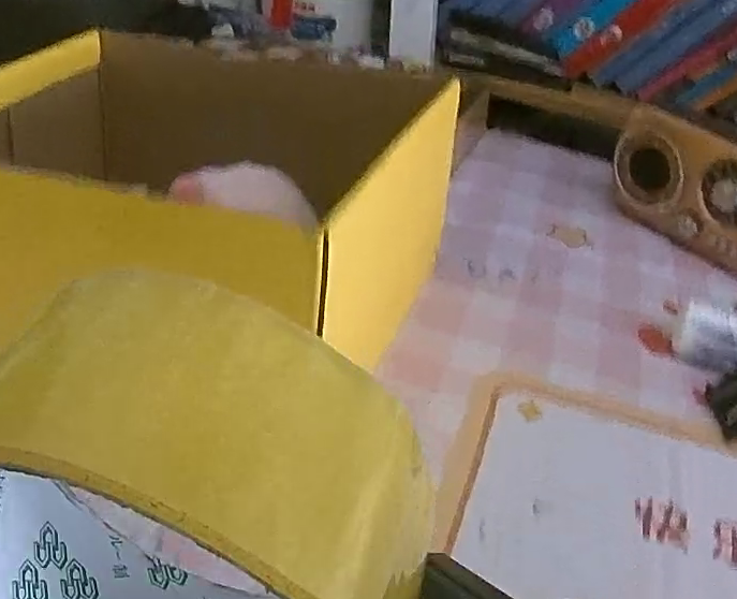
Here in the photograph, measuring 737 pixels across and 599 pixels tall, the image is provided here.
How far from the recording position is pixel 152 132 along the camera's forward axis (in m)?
0.498

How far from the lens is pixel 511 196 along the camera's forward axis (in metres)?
0.595

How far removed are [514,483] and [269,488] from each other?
0.267m

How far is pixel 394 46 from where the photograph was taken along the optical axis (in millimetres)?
715

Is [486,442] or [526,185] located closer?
[486,442]

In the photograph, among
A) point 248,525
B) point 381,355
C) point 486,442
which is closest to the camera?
point 248,525

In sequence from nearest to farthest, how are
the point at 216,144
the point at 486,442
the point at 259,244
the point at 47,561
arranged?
1. the point at 47,561
2. the point at 259,244
3. the point at 486,442
4. the point at 216,144

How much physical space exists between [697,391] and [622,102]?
1.296 feet

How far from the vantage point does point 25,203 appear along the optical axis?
0.287 m

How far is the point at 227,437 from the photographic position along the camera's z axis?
9.0 cm

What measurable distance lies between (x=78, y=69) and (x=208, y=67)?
3.26 inches

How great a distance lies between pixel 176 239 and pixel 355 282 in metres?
0.070

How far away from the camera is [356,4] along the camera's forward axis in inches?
31.25

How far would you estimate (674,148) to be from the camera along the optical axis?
54.2 centimetres

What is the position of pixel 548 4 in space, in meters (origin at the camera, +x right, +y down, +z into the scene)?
(0.186, -0.282, 0.733)

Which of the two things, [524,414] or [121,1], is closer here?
[524,414]

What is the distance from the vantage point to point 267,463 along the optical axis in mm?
91

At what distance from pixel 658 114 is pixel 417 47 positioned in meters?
0.250

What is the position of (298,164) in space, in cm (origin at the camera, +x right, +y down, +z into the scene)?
(-4.0, -8.1, 47.9)

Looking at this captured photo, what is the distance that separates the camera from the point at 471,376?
1.311ft

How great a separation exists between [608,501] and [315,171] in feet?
0.839

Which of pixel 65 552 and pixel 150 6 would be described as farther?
pixel 150 6

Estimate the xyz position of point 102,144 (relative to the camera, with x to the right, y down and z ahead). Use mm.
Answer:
(-175, -107, 513)
